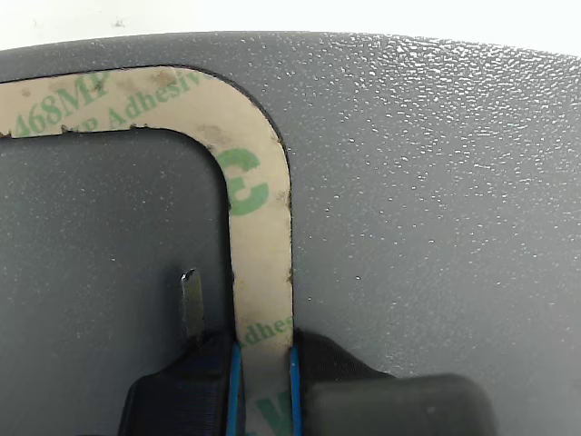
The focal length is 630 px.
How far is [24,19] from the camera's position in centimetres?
10.0

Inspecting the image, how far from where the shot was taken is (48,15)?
100 mm

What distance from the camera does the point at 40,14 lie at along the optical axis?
100mm
